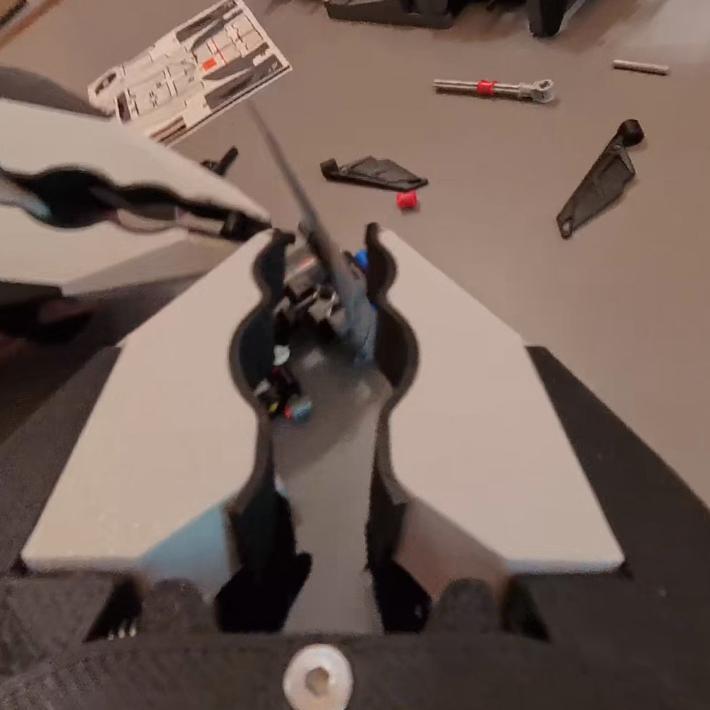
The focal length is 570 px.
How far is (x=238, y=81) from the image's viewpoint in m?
0.37

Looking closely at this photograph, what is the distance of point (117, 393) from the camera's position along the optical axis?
0.274 ft

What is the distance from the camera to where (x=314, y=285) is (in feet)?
0.68

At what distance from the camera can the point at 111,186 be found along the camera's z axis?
18.5 cm

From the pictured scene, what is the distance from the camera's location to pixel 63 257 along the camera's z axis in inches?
6.95

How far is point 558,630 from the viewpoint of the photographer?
0.204 feet

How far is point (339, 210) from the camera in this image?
10.72 inches

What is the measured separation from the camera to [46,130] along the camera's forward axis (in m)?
0.18
